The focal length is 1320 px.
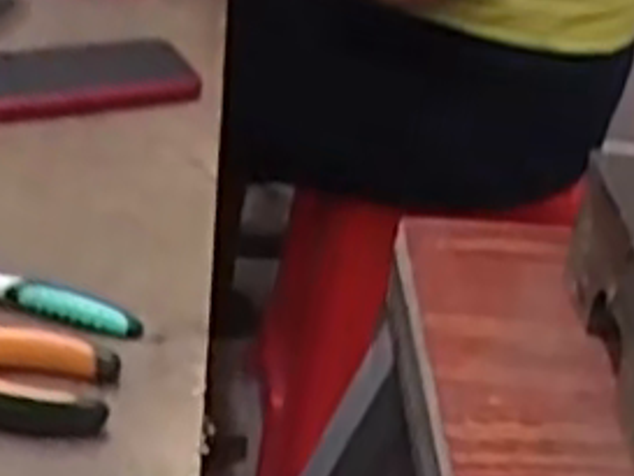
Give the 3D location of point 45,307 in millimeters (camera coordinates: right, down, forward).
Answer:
(-133, 34, 642)

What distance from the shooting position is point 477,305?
0.771m

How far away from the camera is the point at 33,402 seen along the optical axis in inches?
22.06

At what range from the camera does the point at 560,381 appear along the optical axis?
28.02 inches

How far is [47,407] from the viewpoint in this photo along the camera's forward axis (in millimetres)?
561

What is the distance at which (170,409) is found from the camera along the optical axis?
58.3cm

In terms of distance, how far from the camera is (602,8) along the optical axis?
1.332m

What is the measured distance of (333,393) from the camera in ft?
5.055

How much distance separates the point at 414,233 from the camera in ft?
2.724

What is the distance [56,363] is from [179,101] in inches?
12.42

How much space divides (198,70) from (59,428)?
0.397 m

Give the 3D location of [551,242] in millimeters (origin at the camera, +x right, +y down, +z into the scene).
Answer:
(146, 3, 829)

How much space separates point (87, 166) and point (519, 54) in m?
0.703

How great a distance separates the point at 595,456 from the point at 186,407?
0.684 feet

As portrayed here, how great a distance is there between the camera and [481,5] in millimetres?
1259

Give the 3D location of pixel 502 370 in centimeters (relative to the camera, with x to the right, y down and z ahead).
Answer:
(9.9, 7.1, 71.0)

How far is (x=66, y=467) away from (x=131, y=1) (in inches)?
20.51
